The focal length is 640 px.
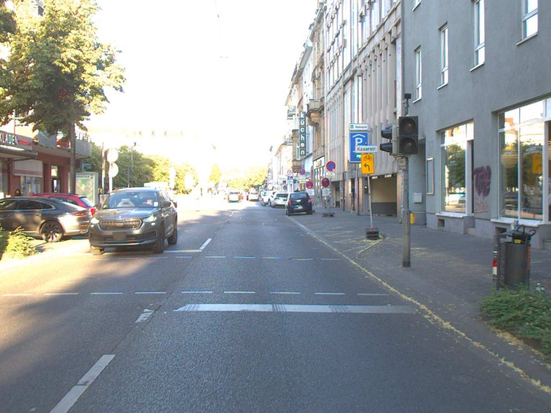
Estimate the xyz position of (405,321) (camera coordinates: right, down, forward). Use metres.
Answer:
(1.59, 1.35, 7.85)

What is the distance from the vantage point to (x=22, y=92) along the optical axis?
2619cm

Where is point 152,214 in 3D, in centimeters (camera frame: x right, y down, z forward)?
(-318, 20, 1644)

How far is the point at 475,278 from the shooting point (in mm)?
10602

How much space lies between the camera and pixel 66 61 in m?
24.2

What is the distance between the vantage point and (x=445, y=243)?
55.0 feet

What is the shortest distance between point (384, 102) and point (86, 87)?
14.0 metres

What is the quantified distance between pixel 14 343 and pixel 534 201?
49.1ft

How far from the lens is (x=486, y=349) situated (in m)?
6.41

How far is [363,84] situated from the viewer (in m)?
36.5

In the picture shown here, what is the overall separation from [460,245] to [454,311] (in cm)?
808

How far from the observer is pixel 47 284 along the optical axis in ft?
36.0

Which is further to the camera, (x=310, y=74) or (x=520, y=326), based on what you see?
(x=310, y=74)

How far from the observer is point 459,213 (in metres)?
20.3

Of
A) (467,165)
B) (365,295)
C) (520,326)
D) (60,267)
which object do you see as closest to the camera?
(520,326)

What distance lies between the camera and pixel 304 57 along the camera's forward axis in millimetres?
71620

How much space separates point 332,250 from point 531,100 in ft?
20.2

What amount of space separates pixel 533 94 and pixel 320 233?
1095 centimetres

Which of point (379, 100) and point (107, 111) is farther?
point (379, 100)

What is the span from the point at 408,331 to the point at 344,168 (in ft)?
127

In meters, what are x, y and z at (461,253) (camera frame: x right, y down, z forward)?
(4.27, 1.02, 14.66)

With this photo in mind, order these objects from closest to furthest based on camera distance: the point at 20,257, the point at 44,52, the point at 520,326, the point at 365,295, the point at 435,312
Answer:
1. the point at 520,326
2. the point at 435,312
3. the point at 365,295
4. the point at 20,257
5. the point at 44,52
